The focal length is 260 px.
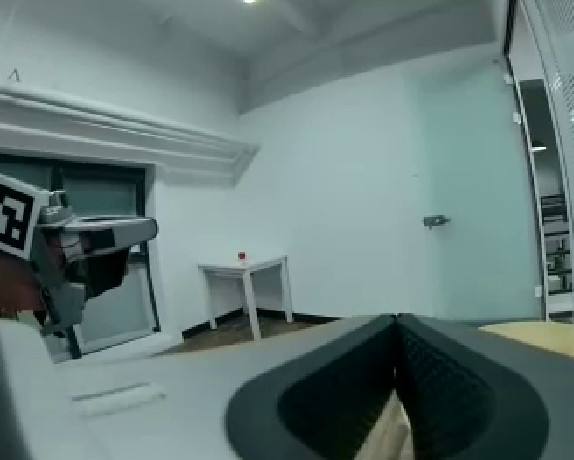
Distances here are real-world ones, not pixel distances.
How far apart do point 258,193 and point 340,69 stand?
1.637m

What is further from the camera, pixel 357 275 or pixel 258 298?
pixel 258 298

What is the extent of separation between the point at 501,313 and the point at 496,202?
930mm

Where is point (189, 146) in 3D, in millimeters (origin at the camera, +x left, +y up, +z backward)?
(1099, 873, -2968)

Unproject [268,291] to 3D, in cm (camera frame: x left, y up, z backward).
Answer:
(22.4, -70.4, -322.9)

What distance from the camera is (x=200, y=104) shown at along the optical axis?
9.732 feet

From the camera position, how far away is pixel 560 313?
1.363m

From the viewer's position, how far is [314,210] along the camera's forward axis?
2.662m

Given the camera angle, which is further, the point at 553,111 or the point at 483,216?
the point at 483,216

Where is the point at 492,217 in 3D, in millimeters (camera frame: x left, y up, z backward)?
(-1498, 47, -1562)

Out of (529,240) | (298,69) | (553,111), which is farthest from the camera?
(298,69)

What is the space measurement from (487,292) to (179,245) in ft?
9.763

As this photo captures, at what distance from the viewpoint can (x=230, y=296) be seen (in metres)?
3.367

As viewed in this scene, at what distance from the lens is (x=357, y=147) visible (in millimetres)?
2259

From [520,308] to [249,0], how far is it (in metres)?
3.186

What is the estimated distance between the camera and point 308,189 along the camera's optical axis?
8.768 ft

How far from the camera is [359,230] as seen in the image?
234.9cm

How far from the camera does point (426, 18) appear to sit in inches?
67.35

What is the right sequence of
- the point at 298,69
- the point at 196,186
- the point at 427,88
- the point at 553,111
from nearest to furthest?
1. the point at 553,111
2. the point at 427,88
3. the point at 298,69
4. the point at 196,186

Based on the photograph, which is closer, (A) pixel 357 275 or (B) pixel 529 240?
(B) pixel 529 240

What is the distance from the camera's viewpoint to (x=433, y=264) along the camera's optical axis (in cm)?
193.4

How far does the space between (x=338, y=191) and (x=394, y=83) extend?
1.129 metres

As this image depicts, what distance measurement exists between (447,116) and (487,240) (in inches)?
41.98
